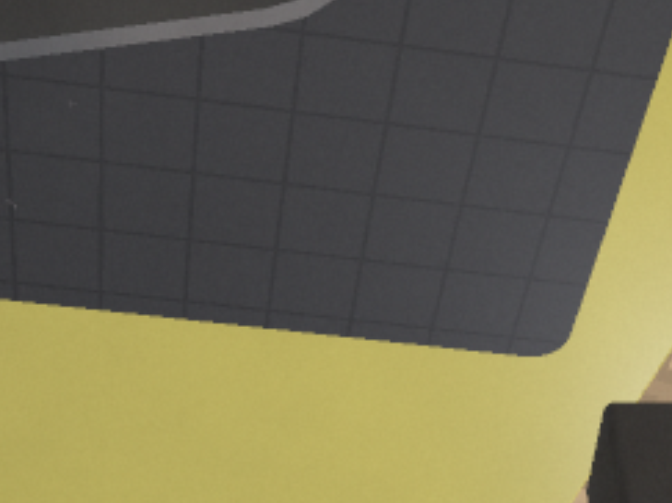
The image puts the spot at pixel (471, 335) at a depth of 0.430 m.
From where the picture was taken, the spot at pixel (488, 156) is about 0.377 m away.
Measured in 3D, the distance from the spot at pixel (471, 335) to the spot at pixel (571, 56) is 0.118 m.
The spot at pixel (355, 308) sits 0.423 m from the camera.
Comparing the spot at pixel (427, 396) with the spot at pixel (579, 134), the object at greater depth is the spot at pixel (427, 396).
